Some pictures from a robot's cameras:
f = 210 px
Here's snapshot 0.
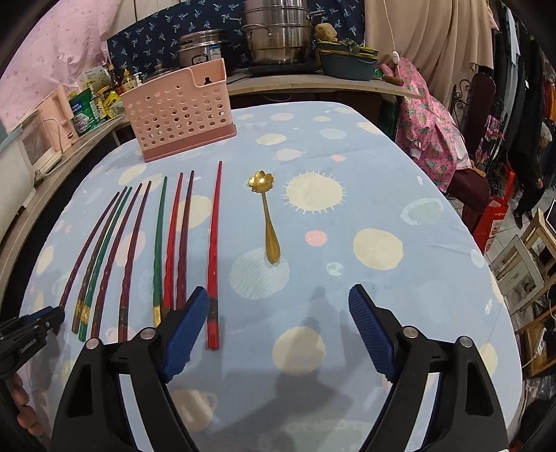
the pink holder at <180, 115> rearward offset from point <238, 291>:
13.1 cm.
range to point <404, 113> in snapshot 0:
67.0 cm.
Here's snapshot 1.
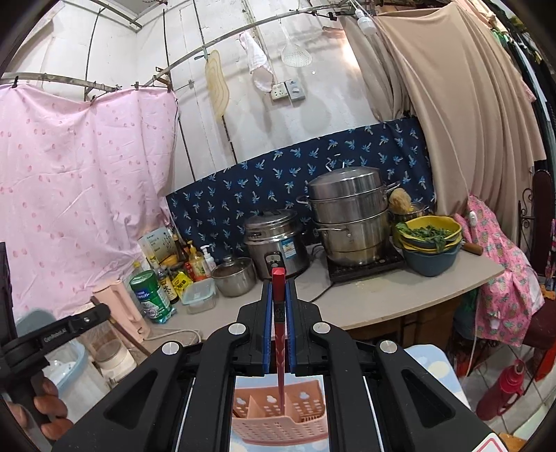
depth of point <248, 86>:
100.6 cm.
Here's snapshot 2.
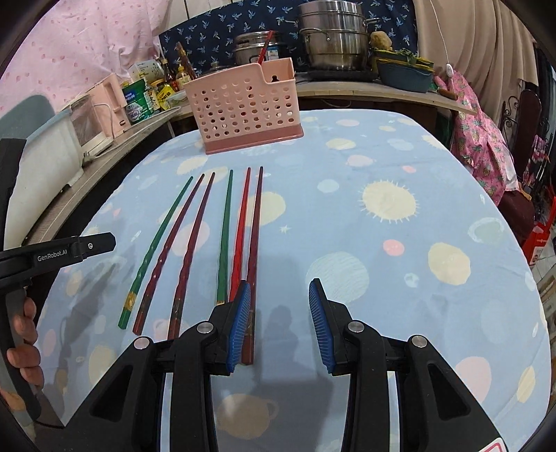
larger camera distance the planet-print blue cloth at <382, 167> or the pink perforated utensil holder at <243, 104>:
The pink perforated utensil holder.
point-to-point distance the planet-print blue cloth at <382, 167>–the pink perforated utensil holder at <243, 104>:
23.7 cm.
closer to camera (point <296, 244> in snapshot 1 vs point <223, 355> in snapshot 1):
Point <223, 355> in snapshot 1.
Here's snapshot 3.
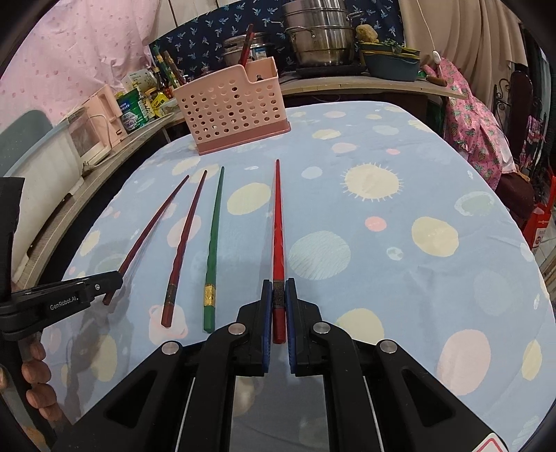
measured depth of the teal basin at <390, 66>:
50.4 cm.
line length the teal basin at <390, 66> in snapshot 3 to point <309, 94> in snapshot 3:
33.6 cm.
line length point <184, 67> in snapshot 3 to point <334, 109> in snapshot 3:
114.2 cm.
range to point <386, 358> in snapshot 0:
6.2 cm.
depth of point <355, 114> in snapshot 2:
41.8 cm.
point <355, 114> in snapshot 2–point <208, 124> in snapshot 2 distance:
32.1 cm.
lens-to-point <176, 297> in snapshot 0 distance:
16.2 cm.
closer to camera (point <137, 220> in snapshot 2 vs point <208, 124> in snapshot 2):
Point <137, 220> in snapshot 2.
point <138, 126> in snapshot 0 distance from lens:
28.6 cm.
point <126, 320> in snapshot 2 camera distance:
15.5 cm.
